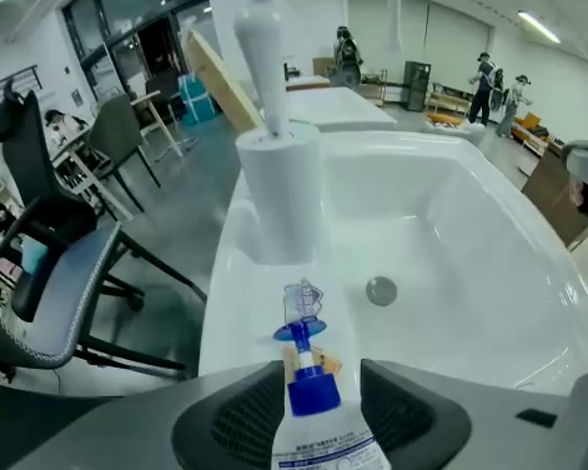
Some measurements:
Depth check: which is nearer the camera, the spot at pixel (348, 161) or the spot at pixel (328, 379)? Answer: The spot at pixel (328, 379).
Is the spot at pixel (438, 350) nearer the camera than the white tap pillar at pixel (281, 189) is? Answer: No.
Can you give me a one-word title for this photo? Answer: Washbasin
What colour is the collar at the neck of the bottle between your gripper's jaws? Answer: Blue
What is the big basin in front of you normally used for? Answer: Washing things
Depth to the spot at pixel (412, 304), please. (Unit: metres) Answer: 0.255 meters.
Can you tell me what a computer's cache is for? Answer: A cache keeps frequently used data close at hand so it can be reached faster.
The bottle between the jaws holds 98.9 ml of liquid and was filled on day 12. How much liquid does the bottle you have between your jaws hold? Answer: 98.9 ml
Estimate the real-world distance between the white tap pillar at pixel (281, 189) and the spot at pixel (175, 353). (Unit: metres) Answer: 0.837 meters.
